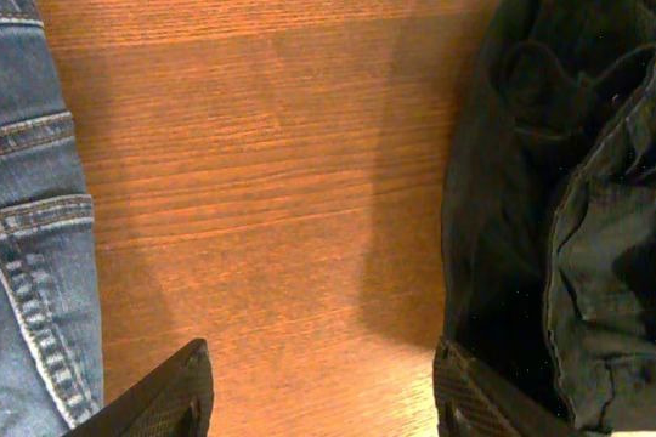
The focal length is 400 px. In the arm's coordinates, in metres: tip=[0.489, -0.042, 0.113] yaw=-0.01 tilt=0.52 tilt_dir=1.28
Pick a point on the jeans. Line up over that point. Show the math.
Jeans: pixel (17, 304)
Where the gripper would land: (287, 291)
Error right in the image ≈ -0.109 m
Error up in the image ≈ 0.002 m
Image right, in the arm's axes = (cos(yaw), sin(yaw)) = (cos(-0.01), sin(-0.01)) = (1.000, -0.010)
Image up, in the arm's axes = (-sin(yaw), cos(yaw)) = (0.010, 1.000)
Move = error right * image right + error up * image up = -0.109 * (1.000, -0.010) + 0.002 * (0.010, 1.000) = (-0.109, 0.003) m
Target = tip + move = (0.489, -0.042) + (-0.109, 0.003) = (0.380, -0.039) m
Distance to move = sqrt((-0.109)^2 + 0.003^2) = 0.109 m
Lined up before the move (within 0.02 m)? 0.109 >= 0.02, so no
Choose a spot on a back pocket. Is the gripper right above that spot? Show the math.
Back pocket: pixel (34, 234)
Where the gripper would land: (287, 291)
Error right in the image ≈ -0.107 m
Error up in the image ≈ 0.029 m
Image right, in the arm's axes = (cos(yaw), sin(yaw)) = (cos(-0.01), sin(-0.01)) = (1.000, -0.010)
Image up, in the arm's axes = (-sin(yaw), cos(yaw)) = (0.010, 1.000)
Move = error right * image right + error up * image up = -0.107 * (1.000, -0.010) + 0.029 * (0.010, 1.000) = (-0.107, 0.030) m
Target = tip + move = (0.489, -0.042) + (-0.107, 0.030) = (0.382, -0.012) m
Distance to move = sqrt((-0.107)^2 + 0.030^2) = 0.111 m
Lined up (within 0.02 m)? 0.111 >= 0.02, so no
